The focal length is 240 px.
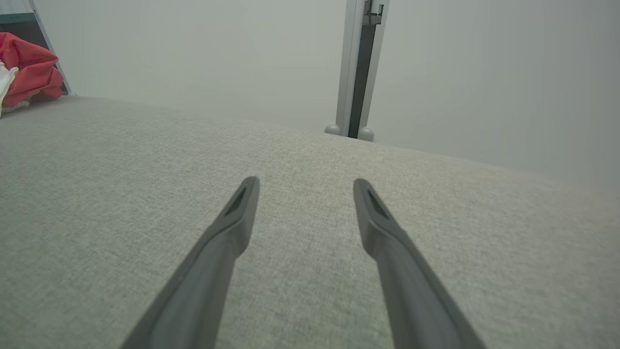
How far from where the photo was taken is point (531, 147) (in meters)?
0.506

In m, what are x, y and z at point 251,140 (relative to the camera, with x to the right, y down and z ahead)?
(-0.064, -0.055, 0.255)

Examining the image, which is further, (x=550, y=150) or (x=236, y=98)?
(x=236, y=98)

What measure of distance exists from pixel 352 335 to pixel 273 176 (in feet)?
0.423

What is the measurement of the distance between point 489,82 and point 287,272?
22.73 inches

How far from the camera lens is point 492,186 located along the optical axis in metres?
0.201

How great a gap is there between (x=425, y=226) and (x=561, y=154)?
588 millimetres

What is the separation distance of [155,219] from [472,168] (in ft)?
0.891

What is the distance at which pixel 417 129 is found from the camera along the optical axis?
567mm

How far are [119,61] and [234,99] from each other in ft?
1.373

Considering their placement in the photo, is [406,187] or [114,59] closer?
[406,187]

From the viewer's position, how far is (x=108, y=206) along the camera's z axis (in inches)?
6.06

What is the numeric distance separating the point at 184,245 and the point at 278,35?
57.1cm

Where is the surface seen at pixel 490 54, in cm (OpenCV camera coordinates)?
(34.8, -26.7, 44.8)

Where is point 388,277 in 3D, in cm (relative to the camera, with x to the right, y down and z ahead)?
(2.3, 2.6, 7.1)

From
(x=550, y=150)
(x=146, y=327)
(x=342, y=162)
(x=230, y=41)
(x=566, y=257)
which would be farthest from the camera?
(x=230, y=41)

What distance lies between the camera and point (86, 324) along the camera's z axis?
3.74 inches

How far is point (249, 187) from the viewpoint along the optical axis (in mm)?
100

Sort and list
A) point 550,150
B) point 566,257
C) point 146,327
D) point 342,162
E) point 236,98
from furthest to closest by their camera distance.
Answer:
point 236,98 → point 550,150 → point 342,162 → point 566,257 → point 146,327

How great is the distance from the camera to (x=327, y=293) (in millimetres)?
111

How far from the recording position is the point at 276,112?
65.0 cm

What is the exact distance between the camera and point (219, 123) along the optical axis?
30.1 centimetres

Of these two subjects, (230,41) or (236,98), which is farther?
(236,98)
